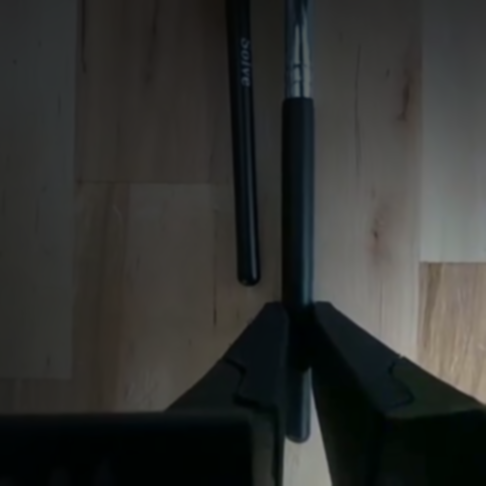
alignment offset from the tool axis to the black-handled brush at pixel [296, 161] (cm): left by 0, up by 4
